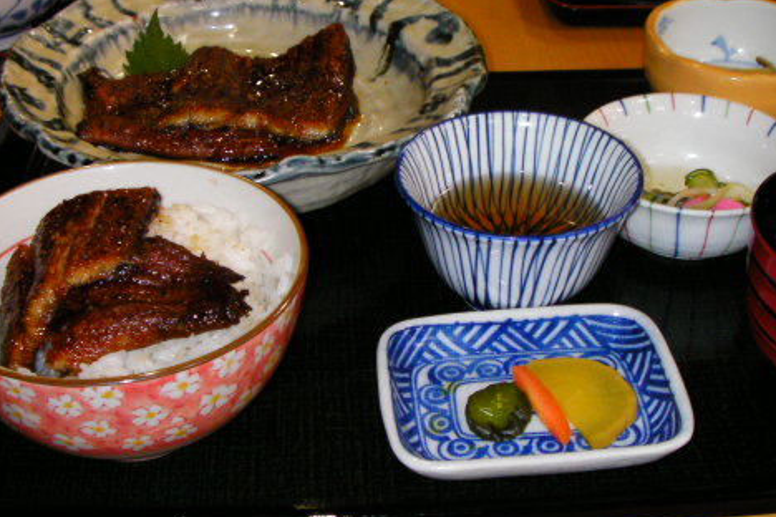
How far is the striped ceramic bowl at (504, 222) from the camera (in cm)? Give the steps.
Endpoints: (397, 186), (643, 186)
Actual size: about 11.4 cm
Size in pixels = 643 - 397 = 246 px
Focal length: about 1160 px
Distance = focal length * actual size / size in pixels = 1160 * 11.4 / 246 = 53.8 cm
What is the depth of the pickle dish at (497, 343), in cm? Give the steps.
Endpoints: (379, 406), (685, 384)
Actual size: about 12.5 cm
Size in pixels = sqrt((685 - 379)^2 + (406 - 384)^2) = 307 px
Distance = focal length * actual size / size in pixels = 1160 * 12.5 / 307 = 47.2 cm
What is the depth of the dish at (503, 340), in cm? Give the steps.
Endpoints: (379, 409), (686, 386)
Actual size: about 12.5 cm
Size in pixels = sqrt((686 - 379)^2 + (409 - 386)^2) = 308 px
Distance = focal length * actual size / size in pixels = 1160 * 12.5 / 308 = 47.1 cm
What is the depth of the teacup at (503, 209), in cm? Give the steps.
Endpoints: (397, 187), (643, 187)
Actual size: about 11.4 cm
Size in pixels = 643 - 397 = 246 px
Distance = focal length * actual size / size in pixels = 1160 * 11.4 / 246 = 53.8 cm
